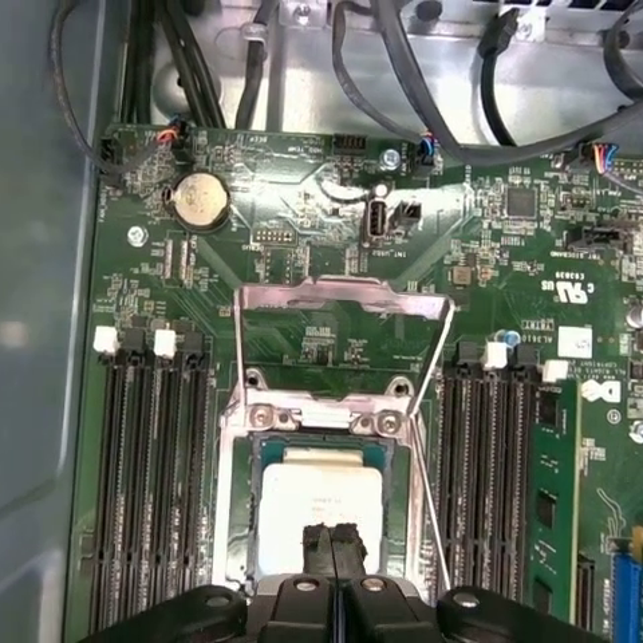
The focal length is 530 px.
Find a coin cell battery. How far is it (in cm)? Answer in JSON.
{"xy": [200, 200], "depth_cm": 19.6}
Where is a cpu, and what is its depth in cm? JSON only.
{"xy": [320, 486], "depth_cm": 18.8}
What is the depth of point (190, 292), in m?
0.20
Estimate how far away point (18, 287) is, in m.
0.15
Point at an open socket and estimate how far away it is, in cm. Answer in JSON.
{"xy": [236, 515], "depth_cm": 19.3}
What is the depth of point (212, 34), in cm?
22.4
